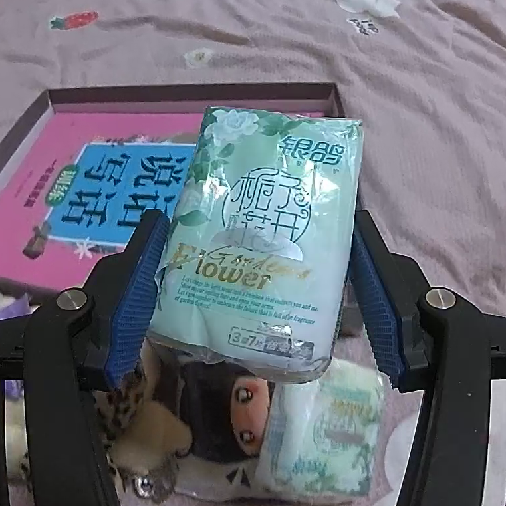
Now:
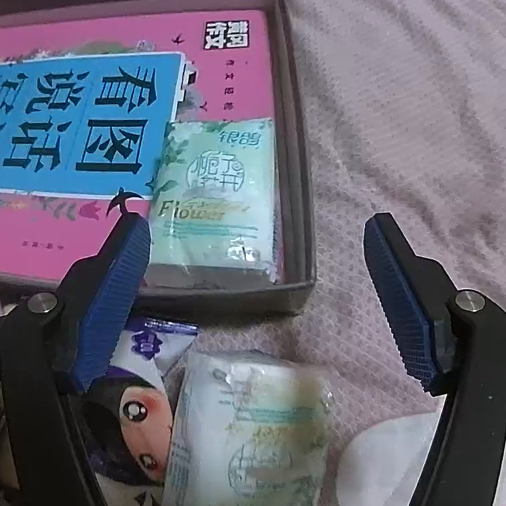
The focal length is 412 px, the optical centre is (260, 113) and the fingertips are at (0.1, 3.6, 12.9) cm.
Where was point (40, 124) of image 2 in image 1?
[148, 196]
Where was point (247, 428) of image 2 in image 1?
[327, 398]
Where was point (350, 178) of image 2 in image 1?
[393, 240]
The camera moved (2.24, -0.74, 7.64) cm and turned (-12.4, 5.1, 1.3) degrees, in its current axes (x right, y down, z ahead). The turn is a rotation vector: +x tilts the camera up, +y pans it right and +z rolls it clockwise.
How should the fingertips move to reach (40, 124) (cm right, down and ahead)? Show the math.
Match in image 1: (148, 196)
Lens distortion: too large to triangulate
Estimated depth ≈ 22.9 cm
Right of the camera ≈ -13.6 cm
Down from the camera ≈ 0.7 cm
Offset = (right, down, depth) − fingertips = (-13.6, 0.7, 22.9) − (0.1, 3.6, 12.9) = (-13.7, -2.9, 10.0) cm
Between the fingers? no
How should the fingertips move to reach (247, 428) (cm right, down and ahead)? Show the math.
Match in image 1: (327, 398)
Lens distortion: noticeable, but triangulation still works here
Corrected for the turn = (327, 398) rotated by (12.4, -5.1, -1.3) degrees = (289, 279)
Shift in y = 279 − 428 = -149 px
Pixels from centre = 279 − 113 = 166 px
Depth = (focal length × move down − pixels from centre × move ahead) ÷ shift = (412 × (-0.74) − 166 × 7.64) ÷ (-149) = (-304.88 − 1268.24) ÷ (-149) = -1573.12 ÷ (-149) = 10.6 cm
Right of the camera ≈ -0.4 cm
Down from the camera ≈ 10.3 cm
Offset = (right, down, depth) − fingertips = (-0.4, 10.3, 10.6) − (0.1, 3.6, 12.9) = (-0.5, 6.7, -2.3) cm
Between the fingers? no
